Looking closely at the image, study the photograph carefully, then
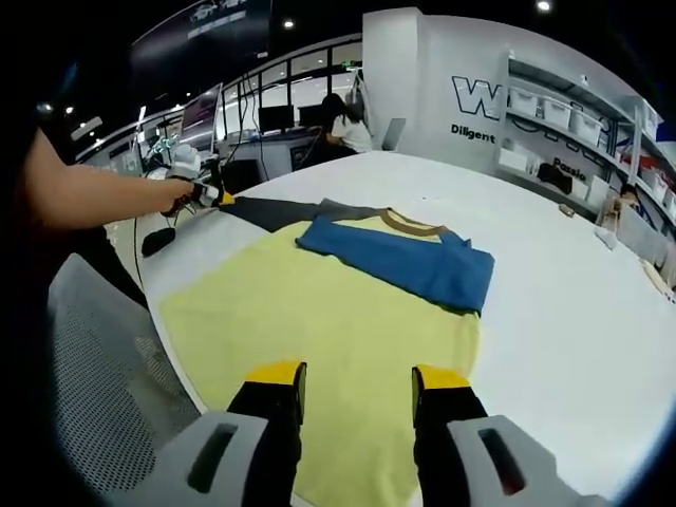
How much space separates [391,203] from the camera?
0.49 metres

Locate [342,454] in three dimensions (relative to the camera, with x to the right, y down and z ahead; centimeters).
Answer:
(-0.6, 14.8, 12.6)

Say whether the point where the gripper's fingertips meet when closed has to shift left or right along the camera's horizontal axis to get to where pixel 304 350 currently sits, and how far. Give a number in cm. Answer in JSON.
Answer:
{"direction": "left", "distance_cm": 5.7}

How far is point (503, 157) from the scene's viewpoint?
1.46 meters

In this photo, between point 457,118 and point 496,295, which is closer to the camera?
point 496,295

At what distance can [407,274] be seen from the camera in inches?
11.46

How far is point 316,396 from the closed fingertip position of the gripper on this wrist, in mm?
83

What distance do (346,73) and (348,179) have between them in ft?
11.20

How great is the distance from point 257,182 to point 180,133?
1844 mm

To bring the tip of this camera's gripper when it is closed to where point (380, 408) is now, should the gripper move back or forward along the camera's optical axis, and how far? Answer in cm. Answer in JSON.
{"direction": "forward", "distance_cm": 3.1}

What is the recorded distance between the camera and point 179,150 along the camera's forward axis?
0.30m

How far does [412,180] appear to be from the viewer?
0.66 m

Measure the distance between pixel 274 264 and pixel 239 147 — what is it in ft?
8.87

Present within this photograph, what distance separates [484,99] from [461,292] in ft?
8.69

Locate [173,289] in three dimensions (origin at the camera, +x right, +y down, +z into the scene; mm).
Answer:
(-276, 40, 267)

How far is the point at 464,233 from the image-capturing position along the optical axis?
15.37 inches

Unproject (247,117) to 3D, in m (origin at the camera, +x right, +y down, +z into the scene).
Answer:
(-2.451, -3.489, 4.063)

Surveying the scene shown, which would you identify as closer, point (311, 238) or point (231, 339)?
point (231, 339)

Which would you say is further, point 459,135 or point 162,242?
point 459,135

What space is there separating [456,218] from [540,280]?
22.8cm

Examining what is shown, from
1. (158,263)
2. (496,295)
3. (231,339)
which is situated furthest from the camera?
(158,263)

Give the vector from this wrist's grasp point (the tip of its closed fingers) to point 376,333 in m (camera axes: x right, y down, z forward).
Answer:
(0.015, 0.016, 0.095)

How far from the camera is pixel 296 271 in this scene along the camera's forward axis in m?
0.30

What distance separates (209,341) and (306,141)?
228.3 centimetres

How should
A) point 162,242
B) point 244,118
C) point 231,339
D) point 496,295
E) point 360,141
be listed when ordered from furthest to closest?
1. point 244,118
2. point 360,141
3. point 162,242
4. point 496,295
5. point 231,339

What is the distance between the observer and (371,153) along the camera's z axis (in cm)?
104.1

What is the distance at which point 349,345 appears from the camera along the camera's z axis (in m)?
0.21
